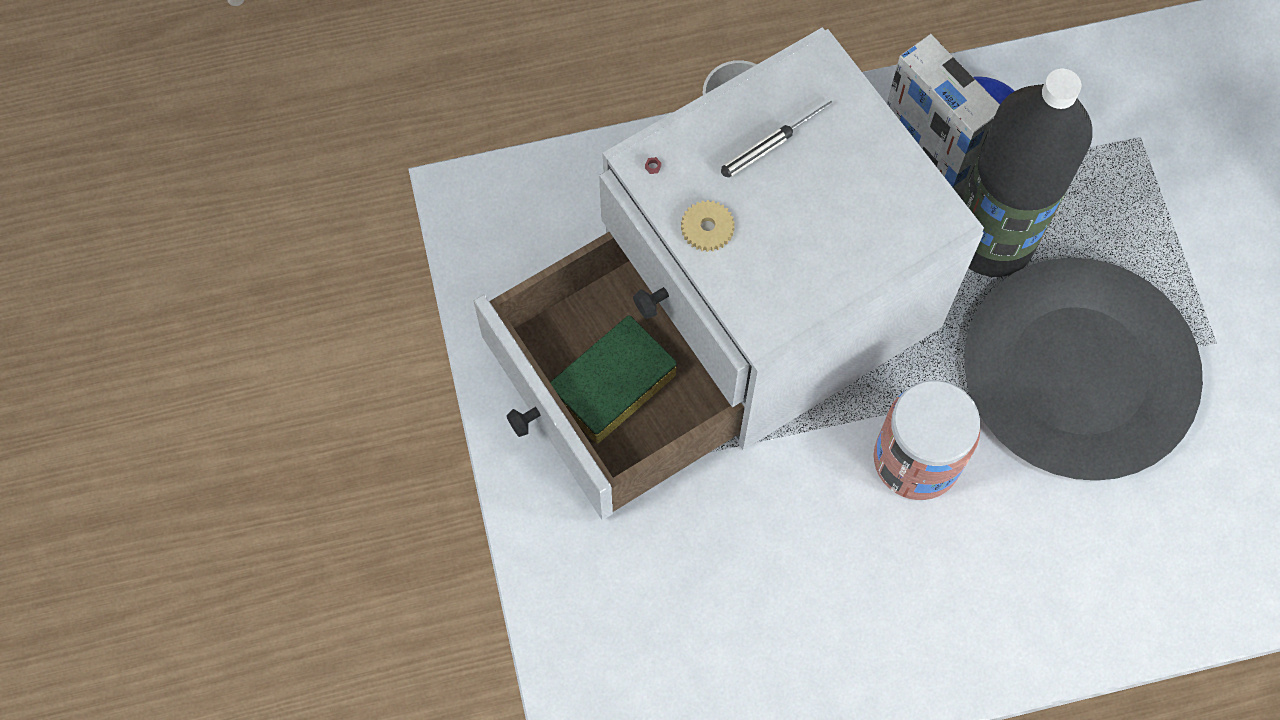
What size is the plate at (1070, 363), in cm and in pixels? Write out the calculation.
Actual size: about 23.1 cm
Endpoints: (971, 324), (1195, 413)
Size in pixels = sqrt((1195 - 971)^2 + (413 - 324)^2) = 241 px
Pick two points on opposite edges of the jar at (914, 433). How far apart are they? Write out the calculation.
Actual size: about 8.3 cm
Endpoints: (885, 419), (968, 460)
Size in pixels = sqrt((968 - 885)^2 + (460 - 419)^2) = 93 px
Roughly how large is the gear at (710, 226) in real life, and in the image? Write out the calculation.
Actual size: about 4.6 cm
Endpoints: (681, 226), (734, 226)
Size in pixels = 734 - 681 = 53 px
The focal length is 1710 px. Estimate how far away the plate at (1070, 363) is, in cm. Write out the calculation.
Distance = focal length * actual size / size in pixels = 1710 * 23.1 / 241 = 163.9 cm
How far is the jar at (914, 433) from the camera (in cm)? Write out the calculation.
Distance = focal length * actual size / size in pixels = 1710 * 8.3 / 93 = 152.6 cm
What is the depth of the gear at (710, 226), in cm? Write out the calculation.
Distance = focal length * actual size / size in pixels = 1710 * 4.6 / 53 = 148.4 cm
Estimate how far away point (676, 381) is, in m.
1.68
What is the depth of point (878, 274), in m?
1.49
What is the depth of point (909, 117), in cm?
167.4
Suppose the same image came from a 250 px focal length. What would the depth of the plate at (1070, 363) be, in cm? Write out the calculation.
Distance = focal length * actual size / size in pixels = 250 * 23.1 / 241 = 24.0 cm
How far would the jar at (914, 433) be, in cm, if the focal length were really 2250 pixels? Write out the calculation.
Distance = focal length * actual size / size in pixels = 2250 * 8.3 / 93 = 200.8 cm
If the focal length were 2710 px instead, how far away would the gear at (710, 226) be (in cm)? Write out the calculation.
Distance = focal length * actual size / size in pixels = 2710 * 4.6 / 53 = 235.2 cm
